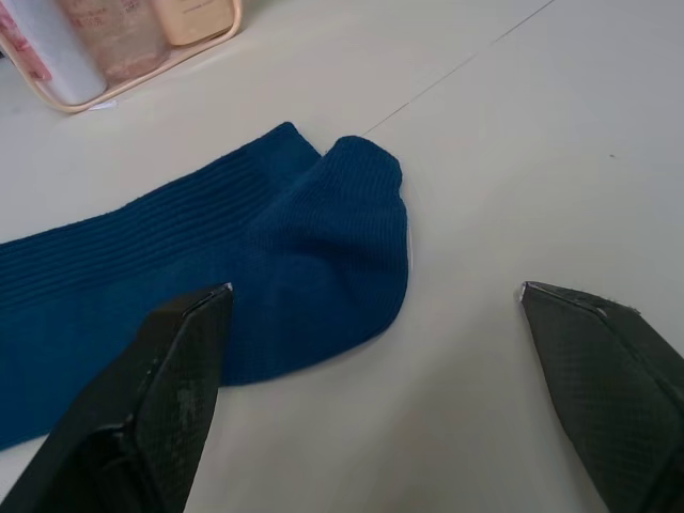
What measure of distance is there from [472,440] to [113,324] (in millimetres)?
99

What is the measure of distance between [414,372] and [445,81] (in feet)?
0.406

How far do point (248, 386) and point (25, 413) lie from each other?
0.060 m

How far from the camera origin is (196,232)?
0.135 metres

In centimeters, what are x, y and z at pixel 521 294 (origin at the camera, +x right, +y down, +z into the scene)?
(4.4, 1.0, 10.3)

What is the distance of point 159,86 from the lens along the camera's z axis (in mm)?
226

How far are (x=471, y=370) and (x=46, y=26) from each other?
230mm

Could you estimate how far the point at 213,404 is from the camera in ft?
0.283

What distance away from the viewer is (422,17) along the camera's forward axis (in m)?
0.210

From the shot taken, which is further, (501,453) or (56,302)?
(56,302)

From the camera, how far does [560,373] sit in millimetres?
82

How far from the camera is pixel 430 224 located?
121 millimetres

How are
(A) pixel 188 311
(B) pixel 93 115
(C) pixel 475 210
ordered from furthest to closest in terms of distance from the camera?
(B) pixel 93 115, (C) pixel 475 210, (A) pixel 188 311

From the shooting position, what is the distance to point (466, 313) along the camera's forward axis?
10.3 cm

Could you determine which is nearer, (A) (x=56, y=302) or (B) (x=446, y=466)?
(B) (x=446, y=466)

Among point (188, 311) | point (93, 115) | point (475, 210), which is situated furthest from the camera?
point (93, 115)

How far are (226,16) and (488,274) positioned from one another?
214 mm

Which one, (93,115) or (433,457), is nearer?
(433,457)

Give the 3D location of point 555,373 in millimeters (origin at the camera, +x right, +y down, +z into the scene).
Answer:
(43, 24, 84)

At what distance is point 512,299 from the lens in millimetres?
103

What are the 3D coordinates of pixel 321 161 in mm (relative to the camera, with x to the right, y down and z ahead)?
(-6, -30, 139)

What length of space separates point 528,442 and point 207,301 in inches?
2.71

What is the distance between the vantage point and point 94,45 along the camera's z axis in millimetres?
210
